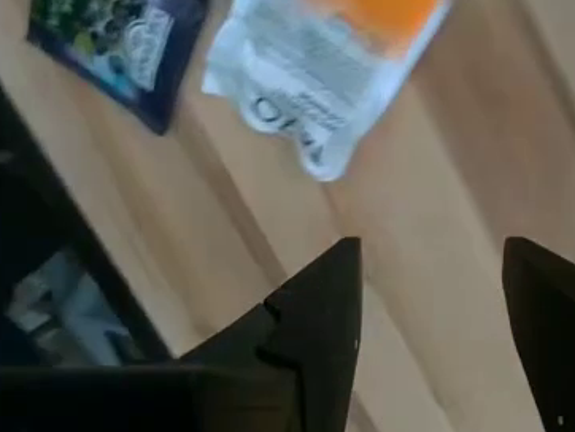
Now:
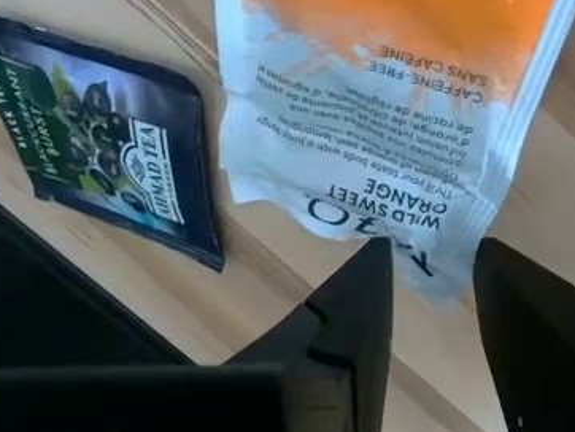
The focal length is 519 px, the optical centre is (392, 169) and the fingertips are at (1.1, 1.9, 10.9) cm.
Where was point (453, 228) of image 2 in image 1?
[344, 134]
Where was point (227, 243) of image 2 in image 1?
[175, 116]
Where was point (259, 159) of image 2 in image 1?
[236, 62]
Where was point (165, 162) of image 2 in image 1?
[162, 42]
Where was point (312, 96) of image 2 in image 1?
[286, 29]
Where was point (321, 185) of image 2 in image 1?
[271, 88]
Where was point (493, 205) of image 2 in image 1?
[369, 124]
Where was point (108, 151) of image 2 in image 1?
[118, 21]
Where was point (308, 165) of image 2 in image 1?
[267, 74]
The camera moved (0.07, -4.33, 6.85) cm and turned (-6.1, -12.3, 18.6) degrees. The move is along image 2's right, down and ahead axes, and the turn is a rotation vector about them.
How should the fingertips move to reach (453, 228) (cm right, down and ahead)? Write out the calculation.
In image 1: (344, 134)
Lens distortion: small
Corrected for the turn = (344, 134) rotated by (6.1, 12.3, -18.6) degrees = (436, 78)
Disparity in y = 78 - 228 = -150 px
Pixels from centre = 78 - 169 = -91 px
Depth = (focal length * move down - pixels from centre * move ahead) / disparity = (519 * (-4.33) - (-91) * 6.85) / (-150) = (-2247.27 - (-623.35)) / (-150) = -1623.92 / (-150) = 10.8 cm
Right of the camera = (x - centre x) * depth / focal length = (453 - 392) * 10.8 / 519 = 1.3 cm
Down from the camera = (y - centre y) * depth / focal length = (228 - 169) * 10.8 / 519 = 1.2 cm
From the fingertips = (right, down, depth) - fingertips = (1.3, 1.2, 10.8) - (1.1, 1.9, 10.9) = (0.2, -0.7, -0.1) cm
Between the fingers? yes
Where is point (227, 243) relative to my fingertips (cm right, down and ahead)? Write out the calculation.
In image 1: (175, 116)
Lens distortion: small
Corrected for the turn = (175, 116) rotated by (6.1, 12.3, -18.6) degrees = (280, 117)
Disparity in y = 117 - 243 = -126 px
Pixels from centre = 117 - 169 = -52 px
Depth = (focal length * move down - pixels from centre * move ahead) / disparity = (519 * (-4.33) - (-52) * 6.85) / (-126) = (-2247.27 - (-356.2)) / (-126) = -1891.07 / (-126) = 15.0 cm
Right of the camera = (x - centre x) * depth / focal length = (227 - 392) * 15.0 / 519 = -4.8 cm
Down from the camera = (y - centre y) * depth / focal length = (243 - 169) * 15.0 / 519 = 2.1 cm
From the fingertips = (right, down, depth) - fingertips = (-4.8, 2.1, 15.0) - (1.1, 1.9, 10.9) = (-5.9, 0.2, 4.1) cm
Between the fingers? no
